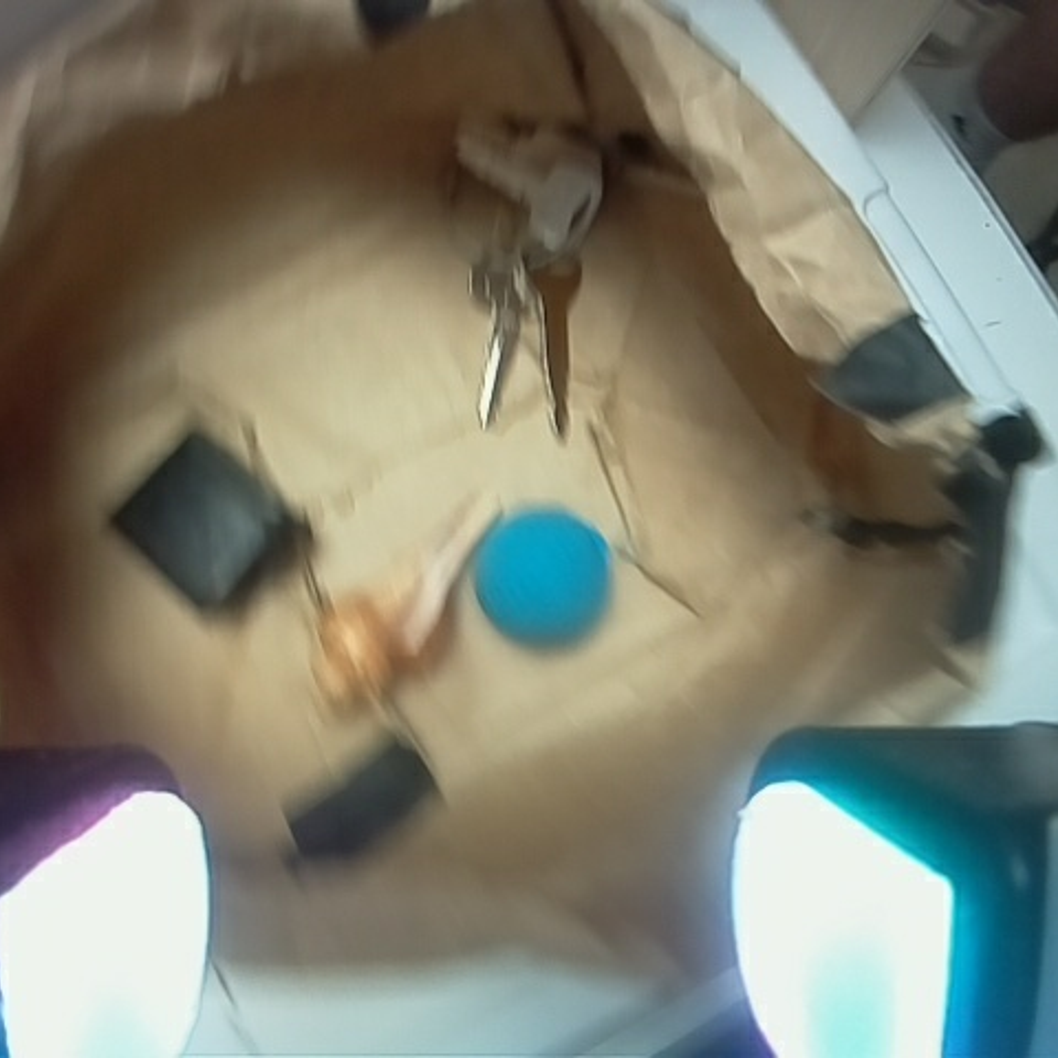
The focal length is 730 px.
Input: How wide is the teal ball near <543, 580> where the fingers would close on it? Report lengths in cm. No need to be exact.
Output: 4 cm
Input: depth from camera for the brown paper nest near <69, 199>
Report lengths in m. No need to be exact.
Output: 0.19 m
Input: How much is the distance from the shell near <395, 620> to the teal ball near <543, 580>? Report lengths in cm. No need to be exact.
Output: 5 cm
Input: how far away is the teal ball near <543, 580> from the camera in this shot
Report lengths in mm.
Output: 211 mm
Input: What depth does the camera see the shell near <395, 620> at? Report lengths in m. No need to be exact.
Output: 0.23 m
